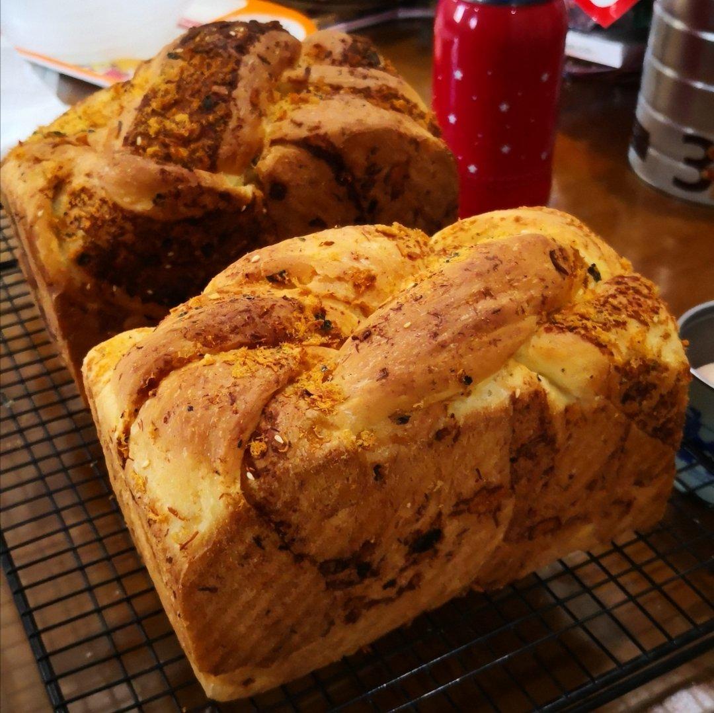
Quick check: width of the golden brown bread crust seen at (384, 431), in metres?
approx. 0.124 m

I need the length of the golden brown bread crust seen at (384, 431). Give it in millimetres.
approx. 185 mm

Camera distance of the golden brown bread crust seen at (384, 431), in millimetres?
approx. 396 mm

